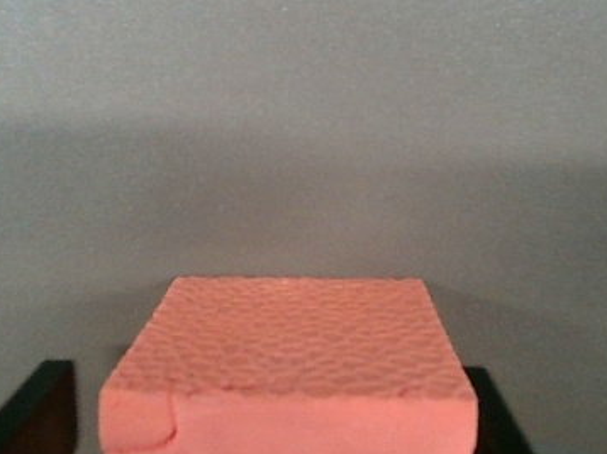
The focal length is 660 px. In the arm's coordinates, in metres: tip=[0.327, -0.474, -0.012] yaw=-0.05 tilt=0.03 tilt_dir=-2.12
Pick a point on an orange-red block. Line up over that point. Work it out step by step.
Orange-red block: at (289, 393)
Going straight down, the gripper lands at: (265, 401)
Offset right in the image ≈ 0.009 m
Offset up in the image ≈ 0.032 m
Image right, in the arm's axes = (cos(yaw), sin(yaw)) = (cos(-0.05), sin(-0.05)) = (0.999, -0.050)
Image up, in the arm's axes = (-sin(yaw), cos(yaw)) = (0.050, 0.999)
Move = offset right × image right + offset up × image up = 0.009 × (0.999, -0.050) + 0.032 × (0.050, 0.999) = (0.011, 0.032) m
Target = tip + move = (0.327, -0.474) + (0.011, 0.032) = (0.338, -0.442) m
Distance to move = √(0.011² + 0.032²) = 0.034 m
Lined up to begin with (within 0.02 m)? 0.034 ≥ 0.02, so no
